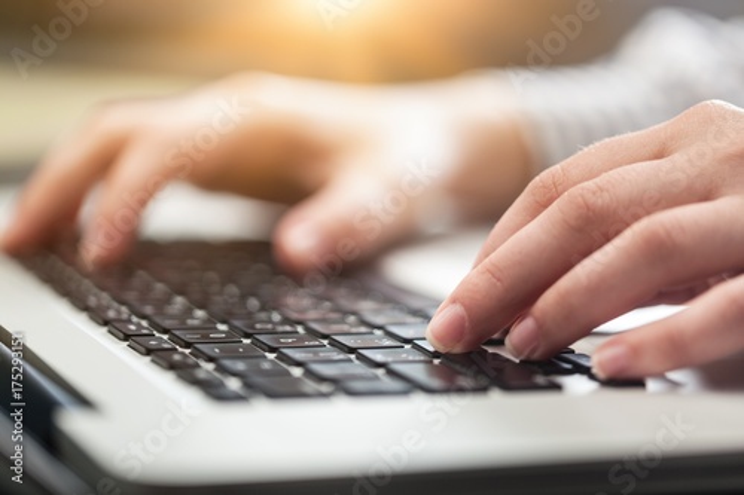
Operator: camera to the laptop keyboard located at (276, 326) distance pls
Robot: 467 mm
